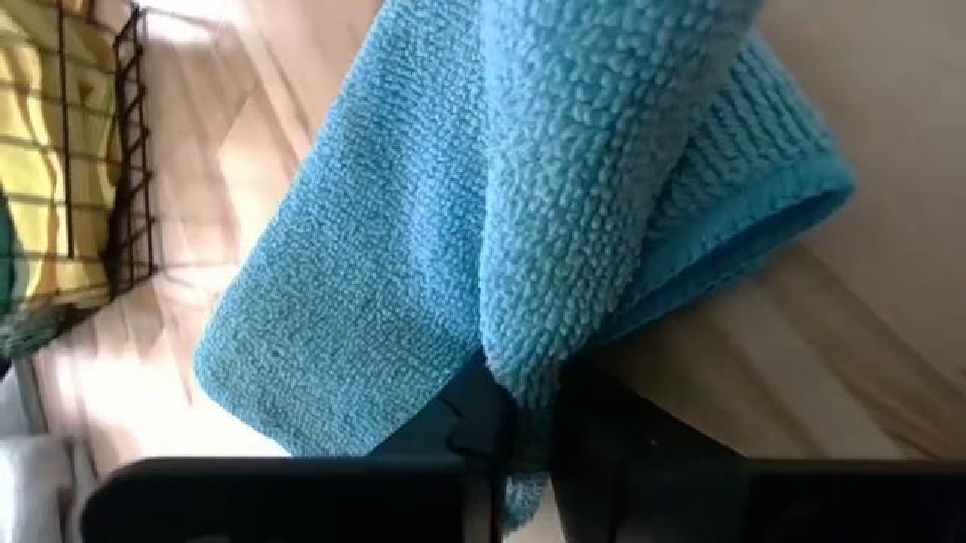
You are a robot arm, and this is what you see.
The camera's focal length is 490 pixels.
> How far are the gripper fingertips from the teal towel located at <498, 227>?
4.1cm, roughly.
